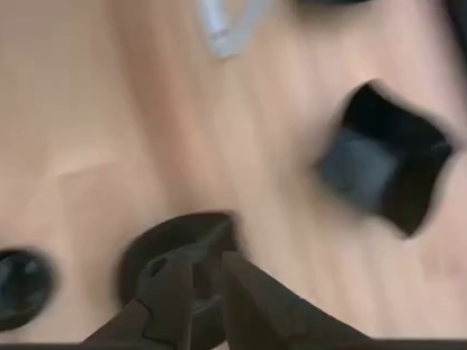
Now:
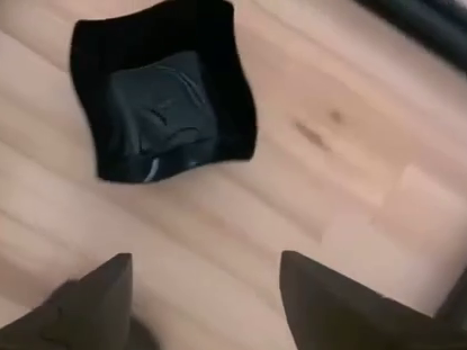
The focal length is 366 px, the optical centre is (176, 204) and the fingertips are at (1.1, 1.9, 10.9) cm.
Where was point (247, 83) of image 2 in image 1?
[428, 203]
